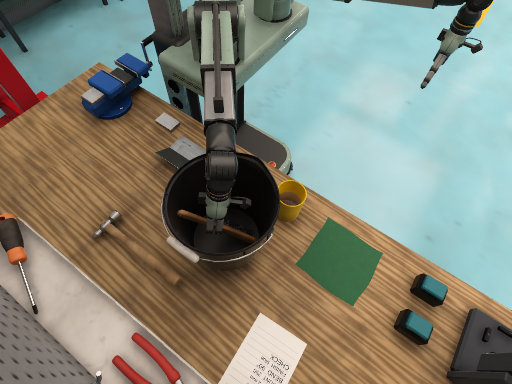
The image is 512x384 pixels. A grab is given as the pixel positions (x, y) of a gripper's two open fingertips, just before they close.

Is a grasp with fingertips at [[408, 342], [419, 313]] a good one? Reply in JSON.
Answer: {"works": true}

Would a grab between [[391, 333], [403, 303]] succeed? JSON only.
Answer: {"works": false, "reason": "slips"}

